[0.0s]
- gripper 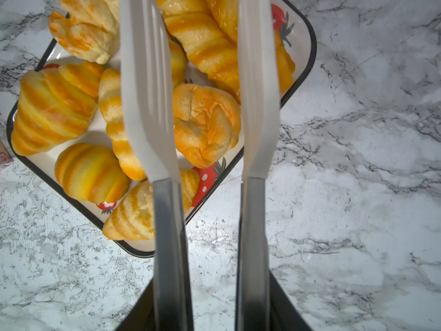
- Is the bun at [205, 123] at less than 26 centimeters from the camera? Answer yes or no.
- yes
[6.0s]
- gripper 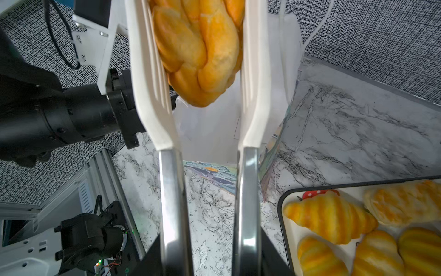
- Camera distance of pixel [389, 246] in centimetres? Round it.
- Roughly 25 centimeters from the viewpoint.
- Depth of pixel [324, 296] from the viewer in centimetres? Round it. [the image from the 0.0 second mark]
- Its depth is about 28 centimeters.
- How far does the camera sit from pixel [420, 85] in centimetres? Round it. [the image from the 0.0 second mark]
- I'd say 23 centimeters.
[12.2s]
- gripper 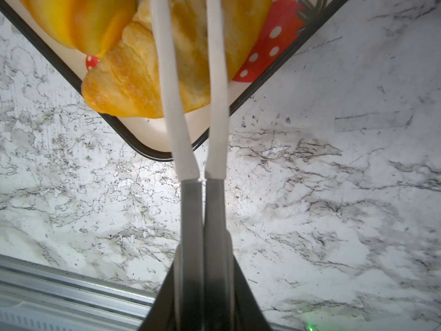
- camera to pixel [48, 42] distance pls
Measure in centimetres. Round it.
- Roughly 14 centimeters from the viewpoint.
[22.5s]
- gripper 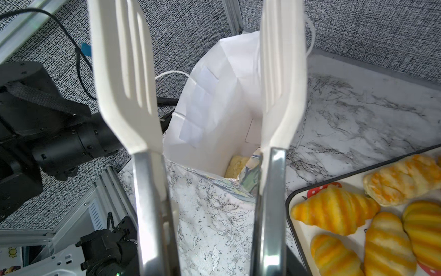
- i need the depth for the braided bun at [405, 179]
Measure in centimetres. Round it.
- I'd say 30 centimeters.
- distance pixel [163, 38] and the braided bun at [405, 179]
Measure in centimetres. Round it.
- Roughly 68 centimeters.
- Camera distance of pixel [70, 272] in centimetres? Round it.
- Depth: 32 centimeters.
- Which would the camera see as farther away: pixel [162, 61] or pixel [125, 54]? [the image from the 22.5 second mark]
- The farther one is pixel [162, 61].
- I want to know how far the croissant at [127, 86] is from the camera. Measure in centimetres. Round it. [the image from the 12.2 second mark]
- Estimated at 11 centimeters.
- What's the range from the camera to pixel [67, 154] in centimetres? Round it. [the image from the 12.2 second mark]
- It's roughly 19 centimeters from the lens.
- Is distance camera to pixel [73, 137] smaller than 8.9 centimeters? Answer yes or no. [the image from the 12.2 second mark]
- no
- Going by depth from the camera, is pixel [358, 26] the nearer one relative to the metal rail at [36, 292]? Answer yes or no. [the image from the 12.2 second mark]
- yes
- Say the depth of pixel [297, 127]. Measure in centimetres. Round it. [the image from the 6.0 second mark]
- It's roughly 41 centimeters from the lens.
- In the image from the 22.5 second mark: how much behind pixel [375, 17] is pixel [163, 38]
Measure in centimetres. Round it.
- 16 centimeters behind.
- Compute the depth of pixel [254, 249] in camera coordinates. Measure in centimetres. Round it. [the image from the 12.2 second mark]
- 21 centimeters or so.
